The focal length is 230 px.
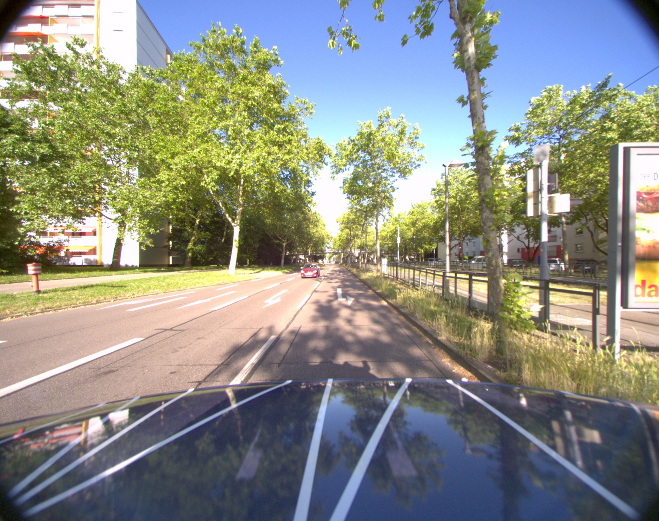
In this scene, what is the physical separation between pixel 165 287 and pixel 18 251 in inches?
367

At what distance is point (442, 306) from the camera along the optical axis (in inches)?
267

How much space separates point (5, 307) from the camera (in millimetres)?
7805

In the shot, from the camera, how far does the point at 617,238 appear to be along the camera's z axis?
270cm

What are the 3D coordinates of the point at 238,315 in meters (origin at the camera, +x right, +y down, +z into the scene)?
(-3.04, 1.73, 7.63)

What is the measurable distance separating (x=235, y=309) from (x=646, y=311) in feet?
30.9

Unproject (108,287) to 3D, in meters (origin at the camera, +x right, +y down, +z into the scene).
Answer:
(-11.71, 1.27, 12.22)

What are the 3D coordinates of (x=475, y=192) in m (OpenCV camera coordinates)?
(2.49, -1.21, 3.98)

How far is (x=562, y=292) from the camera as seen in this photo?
11.2ft

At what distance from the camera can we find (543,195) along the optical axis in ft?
16.3

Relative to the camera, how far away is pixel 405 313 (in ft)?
21.2

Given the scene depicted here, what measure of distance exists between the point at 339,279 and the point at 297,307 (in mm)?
11568

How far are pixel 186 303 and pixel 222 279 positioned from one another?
9.22 metres

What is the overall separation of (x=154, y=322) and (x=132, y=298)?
18.6 ft

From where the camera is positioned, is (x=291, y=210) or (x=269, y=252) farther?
(x=269, y=252)

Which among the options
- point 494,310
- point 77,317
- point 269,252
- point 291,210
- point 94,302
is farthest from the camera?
point 269,252

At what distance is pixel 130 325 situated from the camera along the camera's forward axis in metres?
6.78

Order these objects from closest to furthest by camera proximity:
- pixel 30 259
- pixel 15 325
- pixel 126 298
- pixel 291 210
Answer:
1. pixel 15 325
2. pixel 126 298
3. pixel 30 259
4. pixel 291 210

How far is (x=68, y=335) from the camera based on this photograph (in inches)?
231

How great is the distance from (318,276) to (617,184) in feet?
74.7

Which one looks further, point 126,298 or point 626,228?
point 126,298

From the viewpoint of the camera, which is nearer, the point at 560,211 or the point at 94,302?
the point at 560,211

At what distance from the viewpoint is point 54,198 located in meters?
15.5
